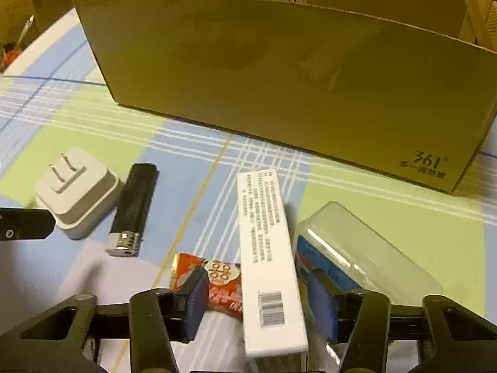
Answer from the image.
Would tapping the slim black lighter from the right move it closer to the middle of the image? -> No
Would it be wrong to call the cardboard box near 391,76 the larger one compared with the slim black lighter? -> No
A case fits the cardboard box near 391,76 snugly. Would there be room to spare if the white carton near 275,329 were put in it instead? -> Yes
